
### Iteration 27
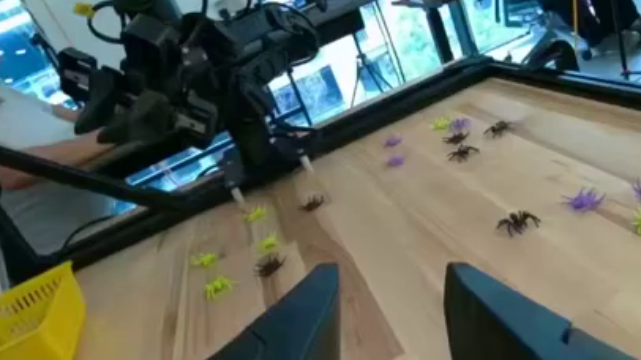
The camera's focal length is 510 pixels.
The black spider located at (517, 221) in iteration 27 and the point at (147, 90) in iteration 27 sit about 40.5 centimeters from each other.
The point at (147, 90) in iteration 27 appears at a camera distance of 57.0 centimeters.

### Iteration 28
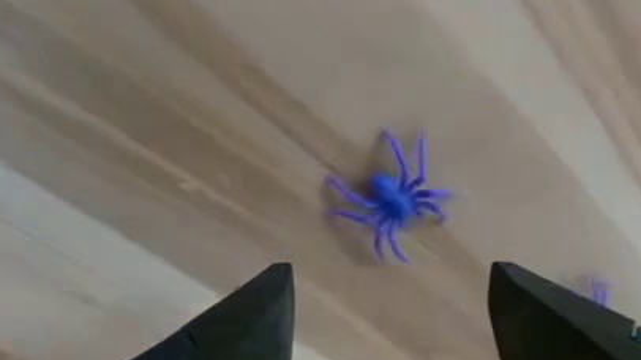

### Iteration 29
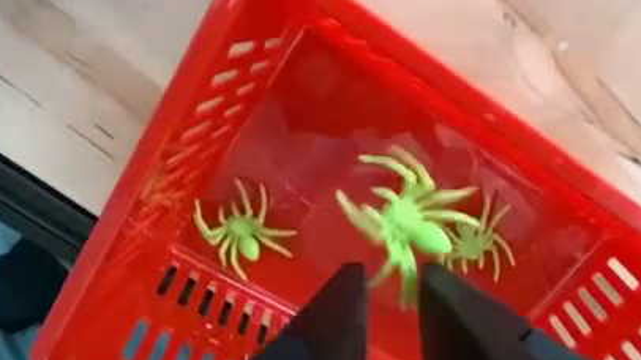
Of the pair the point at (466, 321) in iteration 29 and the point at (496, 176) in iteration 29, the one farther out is the point at (496, 176) in iteration 29.
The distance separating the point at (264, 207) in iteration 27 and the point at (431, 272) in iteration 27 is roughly 31.1 centimeters.
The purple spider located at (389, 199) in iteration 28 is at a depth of 13.3 centimeters.
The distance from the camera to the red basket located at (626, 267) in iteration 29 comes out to 15.8 centimeters.
